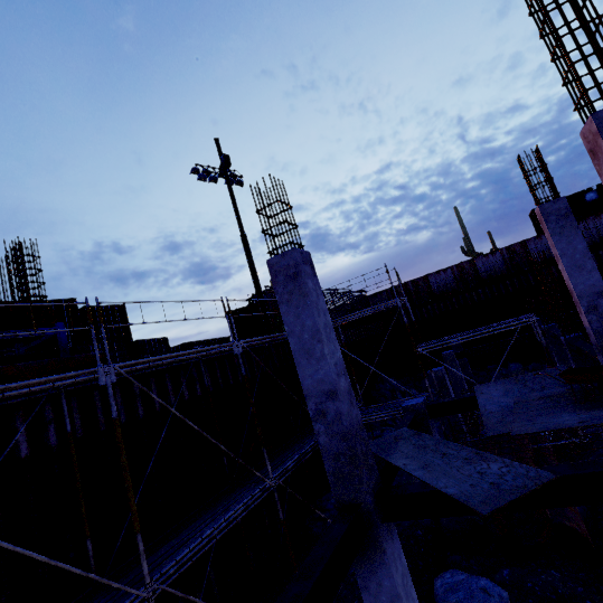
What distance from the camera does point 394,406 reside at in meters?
14.2

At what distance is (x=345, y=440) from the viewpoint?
5703 mm

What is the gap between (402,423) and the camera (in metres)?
9.07

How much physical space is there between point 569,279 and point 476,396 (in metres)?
3.79

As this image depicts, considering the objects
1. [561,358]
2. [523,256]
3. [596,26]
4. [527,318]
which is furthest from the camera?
[523,256]

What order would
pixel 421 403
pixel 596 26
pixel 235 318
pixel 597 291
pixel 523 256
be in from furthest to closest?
pixel 523 256
pixel 235 318
pixel 421 403
pixel 597 291
pixel 596 26

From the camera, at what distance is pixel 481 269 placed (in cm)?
2874

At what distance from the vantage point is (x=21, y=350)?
11.5 metres

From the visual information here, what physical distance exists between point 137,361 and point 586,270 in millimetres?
10416

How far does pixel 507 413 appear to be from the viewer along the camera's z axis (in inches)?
284

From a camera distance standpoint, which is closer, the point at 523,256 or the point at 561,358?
the point at 561,358

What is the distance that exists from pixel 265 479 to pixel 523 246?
88.7 feet

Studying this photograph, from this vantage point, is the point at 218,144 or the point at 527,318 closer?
the point at 527,318

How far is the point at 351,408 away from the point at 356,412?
0.16 meters

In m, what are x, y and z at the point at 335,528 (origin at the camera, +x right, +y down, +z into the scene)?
(0.48, 3.14, 5.11)

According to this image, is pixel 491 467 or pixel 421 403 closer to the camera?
pixel 491 467

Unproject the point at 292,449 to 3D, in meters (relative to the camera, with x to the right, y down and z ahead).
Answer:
(-0.26, 5.14, 12.85)

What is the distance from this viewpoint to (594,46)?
411 centimetres

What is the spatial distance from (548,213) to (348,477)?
7.76 m

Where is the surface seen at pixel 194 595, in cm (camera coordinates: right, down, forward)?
(-254, 706, 917)

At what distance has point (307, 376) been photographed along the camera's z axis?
600 centimetres

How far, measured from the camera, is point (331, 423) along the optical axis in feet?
19.0

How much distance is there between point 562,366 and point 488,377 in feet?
49.8
